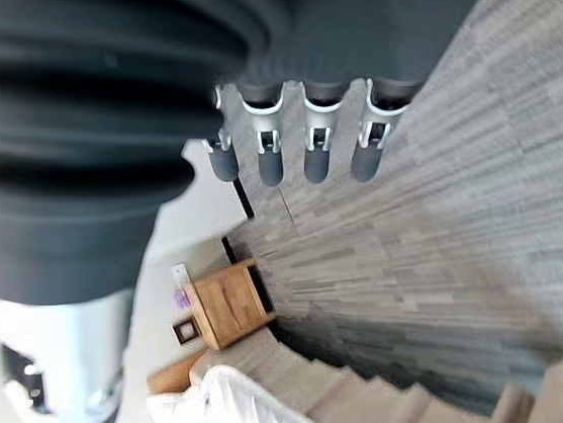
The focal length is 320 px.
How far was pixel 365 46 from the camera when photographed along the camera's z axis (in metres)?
0.08

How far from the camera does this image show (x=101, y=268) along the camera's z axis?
0.279 ft

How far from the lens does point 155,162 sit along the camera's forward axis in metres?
0.07

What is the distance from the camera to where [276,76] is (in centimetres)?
8.7

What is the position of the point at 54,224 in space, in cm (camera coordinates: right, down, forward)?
(-5.0, 0.3, 7.0)

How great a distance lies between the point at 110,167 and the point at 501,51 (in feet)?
2.31

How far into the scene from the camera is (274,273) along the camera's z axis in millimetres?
1556

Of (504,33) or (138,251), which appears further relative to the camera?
(504,33)

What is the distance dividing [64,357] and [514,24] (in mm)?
726

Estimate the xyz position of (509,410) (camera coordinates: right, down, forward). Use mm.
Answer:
(386, 336, 521)

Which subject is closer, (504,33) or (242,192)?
(504,33)

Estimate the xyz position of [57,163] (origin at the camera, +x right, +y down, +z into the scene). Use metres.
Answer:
(-0.044, -0.009, 0.063)

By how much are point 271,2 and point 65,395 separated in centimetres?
14.9

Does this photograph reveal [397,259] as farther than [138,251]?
Yes

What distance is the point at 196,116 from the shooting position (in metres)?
0.07

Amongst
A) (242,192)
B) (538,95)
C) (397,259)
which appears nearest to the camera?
(538,95)

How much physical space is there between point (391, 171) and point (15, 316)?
834 millimetres

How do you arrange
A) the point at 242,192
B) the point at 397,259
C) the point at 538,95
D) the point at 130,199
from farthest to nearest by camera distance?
1. the point at 242,192
2. the point at 397,259
3. the point at 538,95
4. the point at 130,199

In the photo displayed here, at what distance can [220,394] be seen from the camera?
108.4 centimetres

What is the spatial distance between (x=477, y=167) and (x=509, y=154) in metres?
0.06

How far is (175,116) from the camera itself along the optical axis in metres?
0.07

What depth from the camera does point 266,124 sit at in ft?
0.47

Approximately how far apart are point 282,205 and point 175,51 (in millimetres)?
1230
